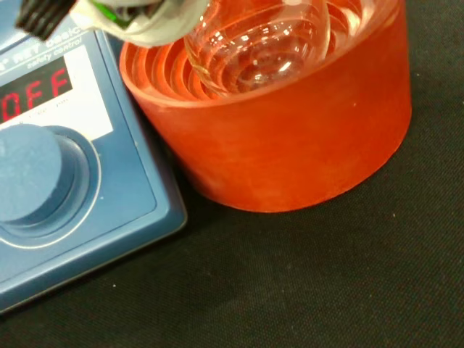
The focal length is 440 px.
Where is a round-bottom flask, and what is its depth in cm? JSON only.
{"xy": [257, 47], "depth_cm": 15.2}
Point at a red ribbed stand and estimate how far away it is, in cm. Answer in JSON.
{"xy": [291, 138], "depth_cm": 12.5}
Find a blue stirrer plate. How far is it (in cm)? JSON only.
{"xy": [65, 181], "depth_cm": 13.0}
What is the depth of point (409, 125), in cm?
15.6
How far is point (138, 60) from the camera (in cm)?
15.6
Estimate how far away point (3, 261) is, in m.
0.136
